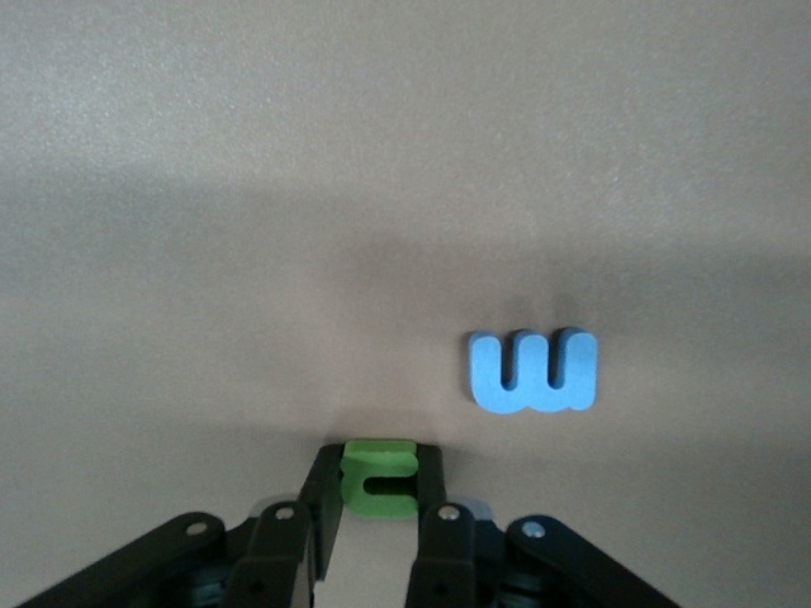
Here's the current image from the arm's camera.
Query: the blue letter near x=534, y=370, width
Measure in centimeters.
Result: 2.3 cm
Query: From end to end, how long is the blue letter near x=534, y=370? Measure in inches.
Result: 1.5 in
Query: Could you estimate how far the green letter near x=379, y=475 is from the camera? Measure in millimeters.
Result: 150 mm
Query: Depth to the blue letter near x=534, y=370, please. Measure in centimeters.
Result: 14.3 cm
